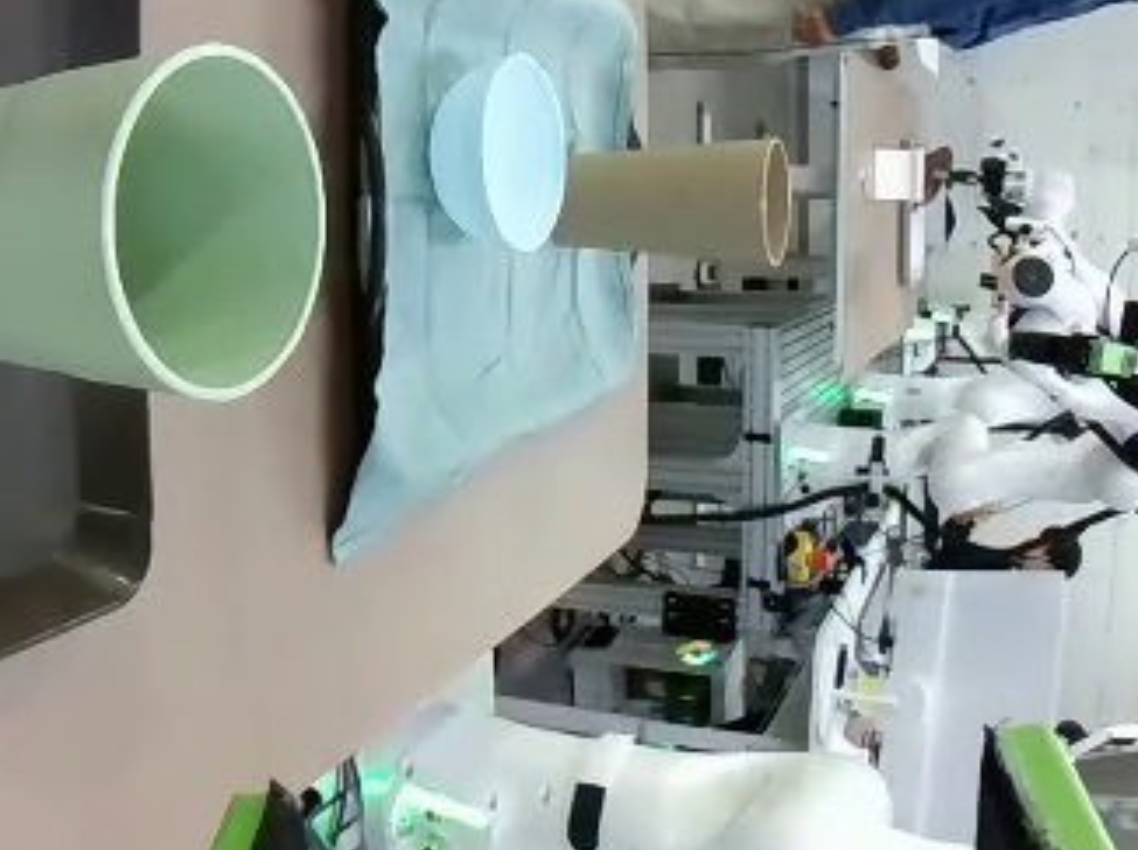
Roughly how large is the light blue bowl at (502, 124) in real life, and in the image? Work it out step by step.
Real size ≈ 11.0 cm
Edges: (498, 61), (498, 243)
Size in pixels = 243 - 61 = 182 px
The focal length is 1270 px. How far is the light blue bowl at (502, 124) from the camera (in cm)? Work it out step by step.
Depth = focal length * real size / size in pixels = 1270 * 11.0 / 182 = 76.8 cm
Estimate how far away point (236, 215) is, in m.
0.37
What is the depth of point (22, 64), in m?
0.48
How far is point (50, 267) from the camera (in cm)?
29.4
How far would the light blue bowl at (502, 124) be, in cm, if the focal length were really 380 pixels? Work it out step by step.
Depth = focal length * real size / size in pixels = 380 * 11.0 / 182 = 23.0 cm
